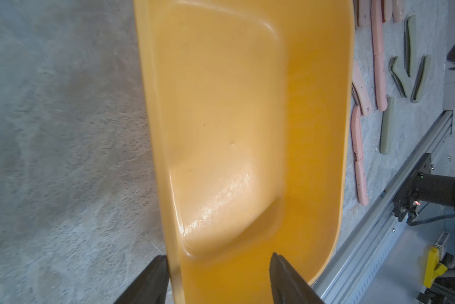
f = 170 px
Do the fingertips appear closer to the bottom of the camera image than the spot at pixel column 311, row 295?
no
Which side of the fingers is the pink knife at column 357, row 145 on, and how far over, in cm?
22.5cm to the right
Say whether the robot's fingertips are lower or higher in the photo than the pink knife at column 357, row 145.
lower
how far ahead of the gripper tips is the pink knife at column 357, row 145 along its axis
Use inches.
roughly 8.0in
